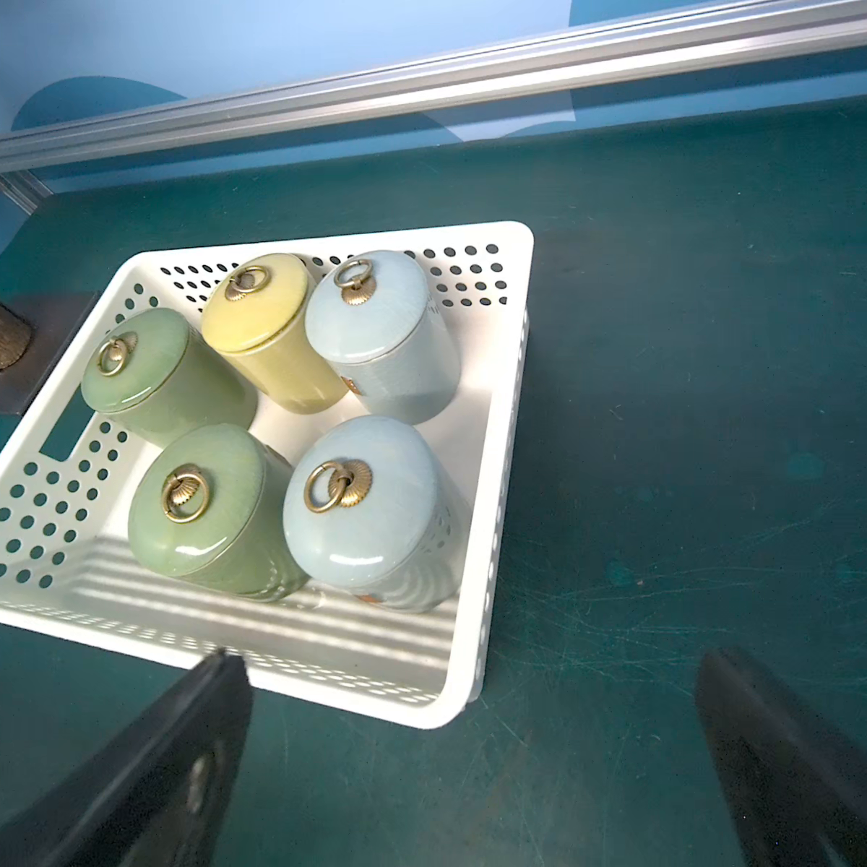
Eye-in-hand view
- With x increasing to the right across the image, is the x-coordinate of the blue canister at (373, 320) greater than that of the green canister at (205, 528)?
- yes
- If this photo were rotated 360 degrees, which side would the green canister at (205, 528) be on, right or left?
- left
